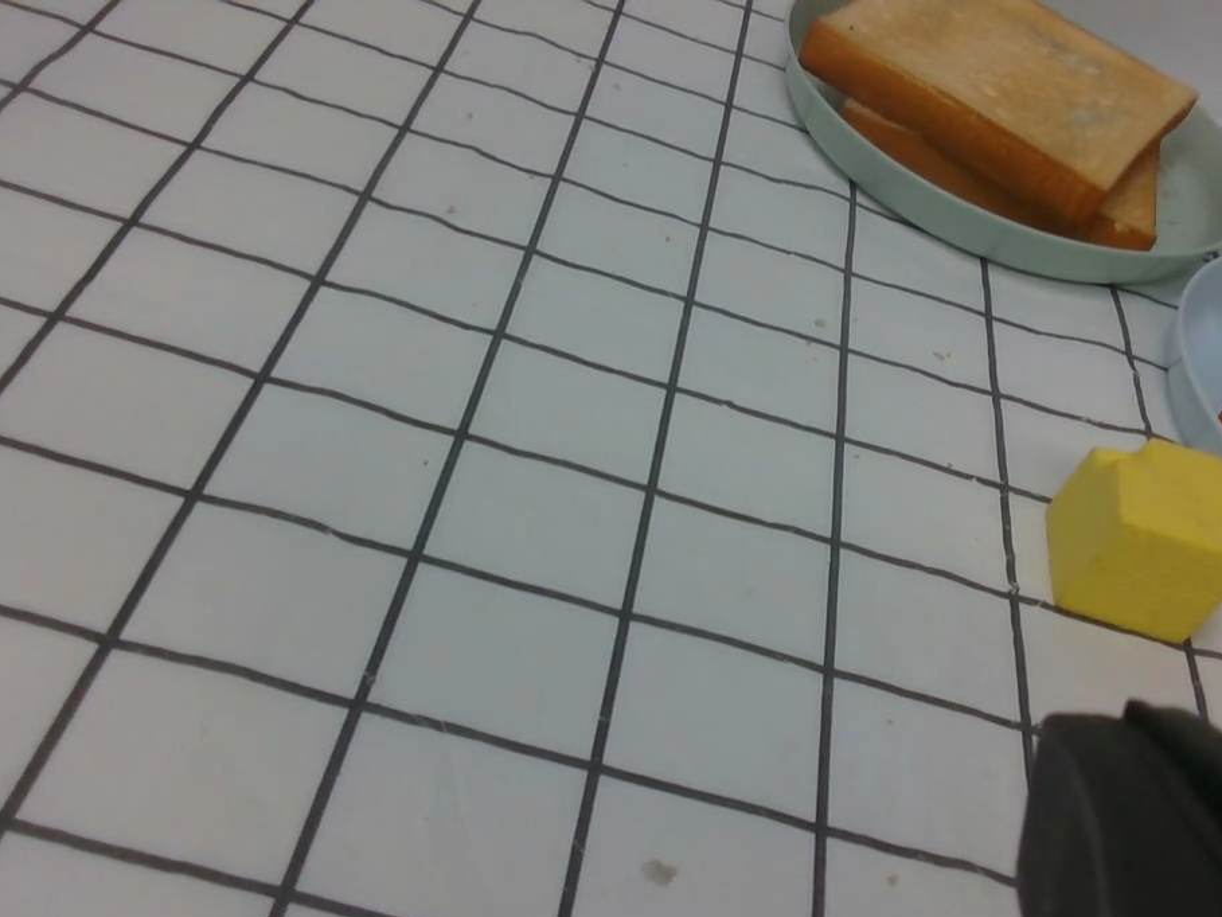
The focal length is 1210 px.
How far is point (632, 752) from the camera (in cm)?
24.6
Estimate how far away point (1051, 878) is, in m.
0.11
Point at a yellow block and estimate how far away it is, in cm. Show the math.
Location: (1147, 537)
Edge pixels: (1121, 628), (1182, 445)
Apparent span = √((1182 - 1121)² + (628 - 445)²) = 193 px
Actual span ≈ 4.8 cm
Depth = focal length × actual span / apparent span = 1210 × 4.8 / 193 = 30.1 cm
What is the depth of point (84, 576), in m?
0.24
